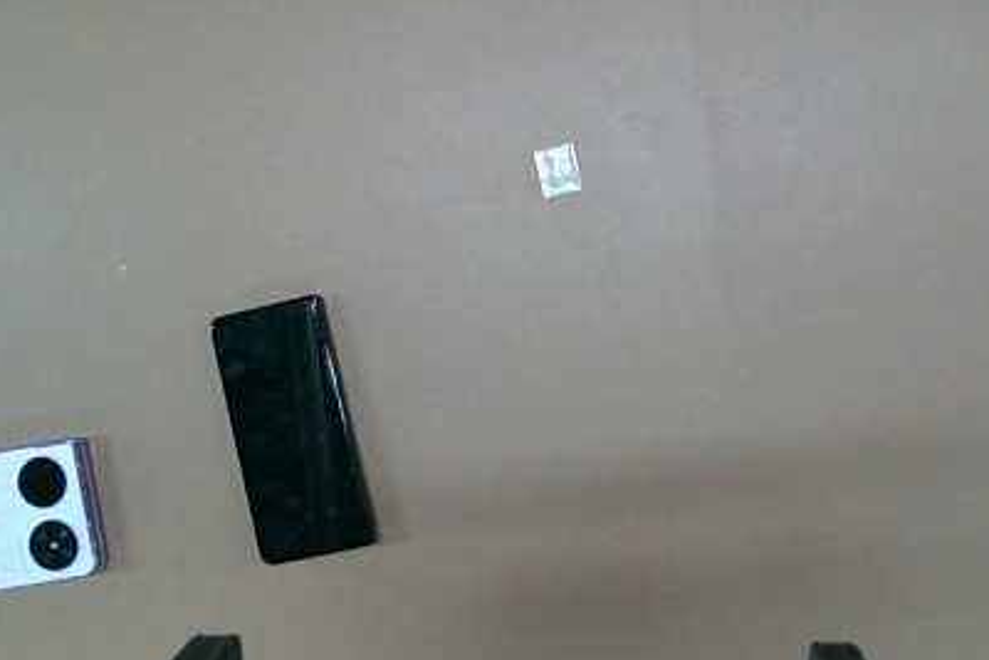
- I need the width of the black flip phone at (297, 451).
- 7.4 centimeters.
- Can u tell how long the black flip phone at (297, 451) is
- 15.5 centimeters.
